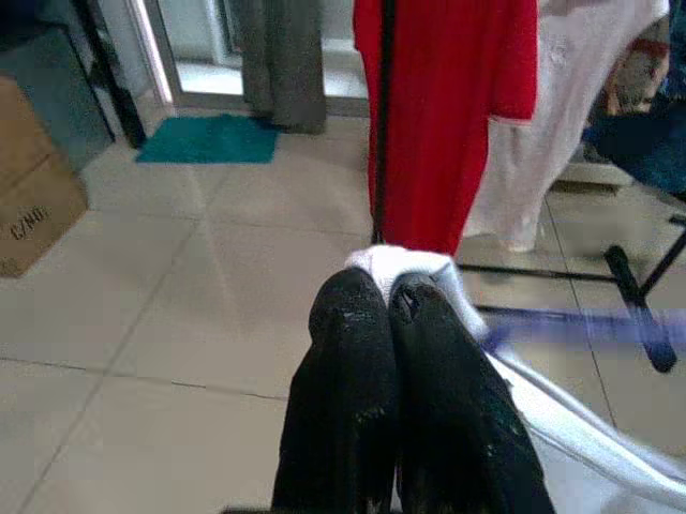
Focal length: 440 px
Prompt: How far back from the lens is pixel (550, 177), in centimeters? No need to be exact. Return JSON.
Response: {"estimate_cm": 74}

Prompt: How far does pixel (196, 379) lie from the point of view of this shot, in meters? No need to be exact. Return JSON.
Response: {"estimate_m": 0.89}

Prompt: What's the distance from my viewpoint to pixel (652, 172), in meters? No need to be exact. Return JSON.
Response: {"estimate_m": 0.76}

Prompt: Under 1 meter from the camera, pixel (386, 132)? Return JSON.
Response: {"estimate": true}

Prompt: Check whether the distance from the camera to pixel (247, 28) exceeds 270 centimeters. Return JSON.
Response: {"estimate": false}

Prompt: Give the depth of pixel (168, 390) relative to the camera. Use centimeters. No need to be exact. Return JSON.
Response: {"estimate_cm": 87}

